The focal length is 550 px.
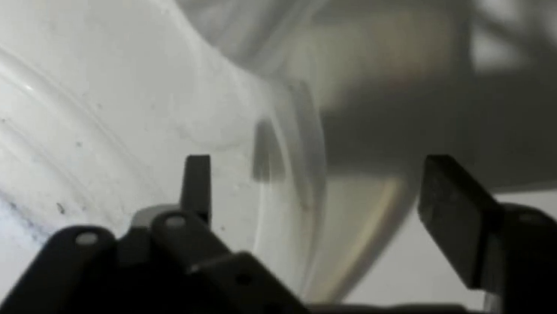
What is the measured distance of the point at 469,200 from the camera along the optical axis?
5.53 inches

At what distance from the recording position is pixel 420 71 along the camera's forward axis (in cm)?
17.5

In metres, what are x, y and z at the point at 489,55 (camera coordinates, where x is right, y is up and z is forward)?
(0.063, 0.031, 0.173)

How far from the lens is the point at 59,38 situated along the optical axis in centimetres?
17.3

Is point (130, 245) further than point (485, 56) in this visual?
No

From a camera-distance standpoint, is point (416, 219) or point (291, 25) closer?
point (291, 25)

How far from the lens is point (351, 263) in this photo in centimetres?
19.7

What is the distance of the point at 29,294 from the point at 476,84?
14.0cm

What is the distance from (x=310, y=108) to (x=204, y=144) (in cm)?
3.7

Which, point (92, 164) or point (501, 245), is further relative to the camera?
point (92, 164)

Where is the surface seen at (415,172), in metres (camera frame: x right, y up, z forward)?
(0.044, -0.005, 0.186)

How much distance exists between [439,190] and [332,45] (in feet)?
0.174

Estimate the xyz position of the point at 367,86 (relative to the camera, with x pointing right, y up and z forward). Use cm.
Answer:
(2.8, 2.2, 17.7)

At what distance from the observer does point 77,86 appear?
0.587 feet

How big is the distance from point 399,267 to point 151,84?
0.105 metres

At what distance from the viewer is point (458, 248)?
0.491 feet

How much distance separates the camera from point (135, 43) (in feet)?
0.570

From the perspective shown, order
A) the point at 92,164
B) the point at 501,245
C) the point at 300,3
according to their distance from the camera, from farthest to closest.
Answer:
1. the point at 92,164
2. the point at 300,3
3. the point at 501,245

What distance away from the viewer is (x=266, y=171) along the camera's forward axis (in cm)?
18.7

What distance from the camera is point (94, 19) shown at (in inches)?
6.74

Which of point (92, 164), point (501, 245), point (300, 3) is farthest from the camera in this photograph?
point (92, 164)

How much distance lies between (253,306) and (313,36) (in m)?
0.103

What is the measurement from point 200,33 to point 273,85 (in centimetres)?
2.9
